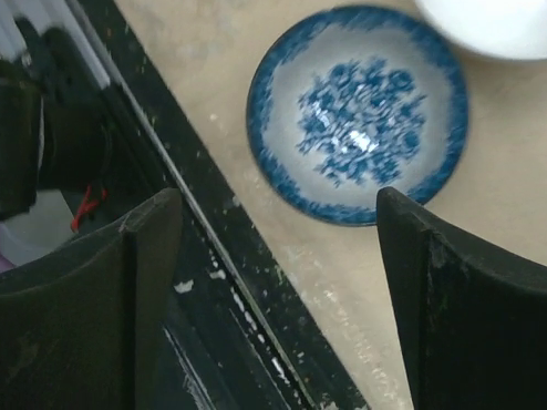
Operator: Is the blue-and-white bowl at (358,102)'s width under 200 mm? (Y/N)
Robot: Y
